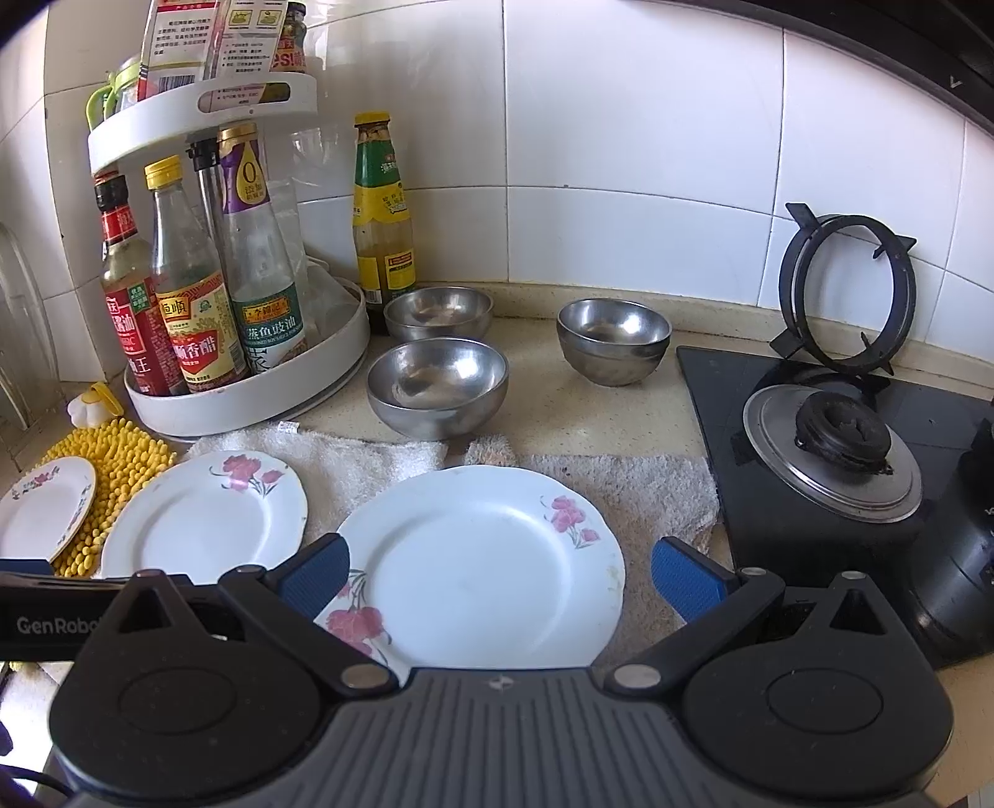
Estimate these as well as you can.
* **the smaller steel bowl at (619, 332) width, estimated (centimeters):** 10
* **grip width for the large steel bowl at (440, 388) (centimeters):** 11
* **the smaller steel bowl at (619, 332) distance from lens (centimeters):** 45
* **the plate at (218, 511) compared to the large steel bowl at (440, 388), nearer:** plate
